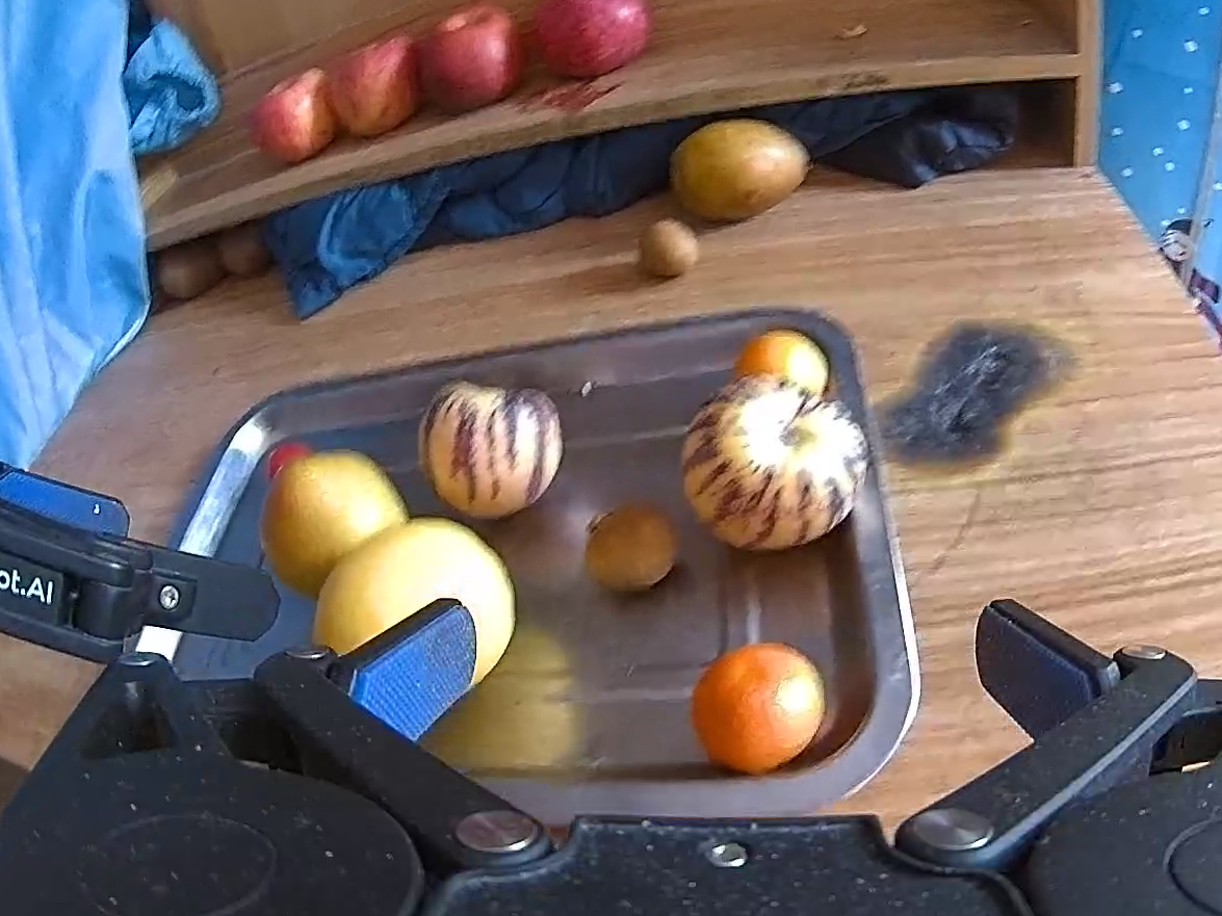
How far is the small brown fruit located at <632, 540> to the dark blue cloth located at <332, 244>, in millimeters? ~318mm
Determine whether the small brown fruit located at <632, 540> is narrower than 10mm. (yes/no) no
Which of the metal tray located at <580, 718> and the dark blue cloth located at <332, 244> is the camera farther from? the dark blue cloth
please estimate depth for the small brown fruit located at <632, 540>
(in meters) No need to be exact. ~0.24m
